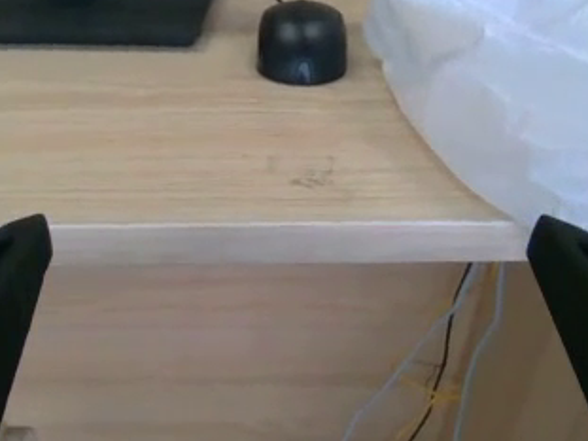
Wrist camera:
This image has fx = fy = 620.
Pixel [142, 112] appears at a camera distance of 296 mm.
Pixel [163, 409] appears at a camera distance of 928 mm.
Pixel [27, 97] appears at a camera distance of 304 mm.
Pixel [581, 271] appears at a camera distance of 116 mm.
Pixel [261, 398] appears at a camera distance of 936 mm.
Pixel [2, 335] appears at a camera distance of 99 mm.
